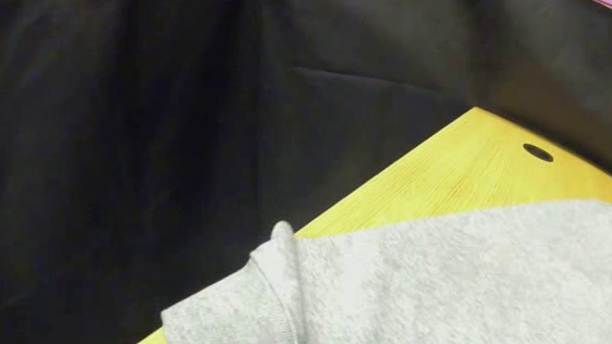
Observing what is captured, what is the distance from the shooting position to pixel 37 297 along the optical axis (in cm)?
30.1

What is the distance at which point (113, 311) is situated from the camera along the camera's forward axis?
0.420 meters

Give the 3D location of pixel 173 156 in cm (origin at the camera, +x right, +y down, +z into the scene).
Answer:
(-19.4, -3.3, 49.4)

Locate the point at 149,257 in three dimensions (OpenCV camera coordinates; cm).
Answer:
(-24.1, 14.0, 48.2)

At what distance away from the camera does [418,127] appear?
2.042ft

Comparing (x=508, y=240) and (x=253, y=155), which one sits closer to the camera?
(x=508, y=240)

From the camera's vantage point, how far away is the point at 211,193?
2.000 feet

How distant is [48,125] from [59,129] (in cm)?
1.5

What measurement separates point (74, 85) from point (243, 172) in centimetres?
42.0

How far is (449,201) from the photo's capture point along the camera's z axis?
0.294m

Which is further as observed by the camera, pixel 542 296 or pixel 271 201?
pixel 271 201

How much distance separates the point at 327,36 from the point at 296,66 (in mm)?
86

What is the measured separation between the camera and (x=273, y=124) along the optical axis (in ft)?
2.250

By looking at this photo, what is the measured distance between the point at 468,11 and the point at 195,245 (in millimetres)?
674

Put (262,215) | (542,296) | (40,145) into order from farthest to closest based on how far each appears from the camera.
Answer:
(262,215)
(40,145)
(542,296)

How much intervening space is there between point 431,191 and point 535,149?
0.290 meters

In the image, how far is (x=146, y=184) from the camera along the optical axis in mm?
450

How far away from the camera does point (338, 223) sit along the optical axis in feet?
0.836

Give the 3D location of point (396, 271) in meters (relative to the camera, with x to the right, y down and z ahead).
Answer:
(0.058, 0.069, 0.206)

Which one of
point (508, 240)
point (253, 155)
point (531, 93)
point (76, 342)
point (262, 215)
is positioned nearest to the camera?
point (508, 240)

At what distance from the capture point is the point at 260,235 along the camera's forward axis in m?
0.813

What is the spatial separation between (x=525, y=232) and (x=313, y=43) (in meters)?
0.493

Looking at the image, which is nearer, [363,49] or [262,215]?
[363,49]
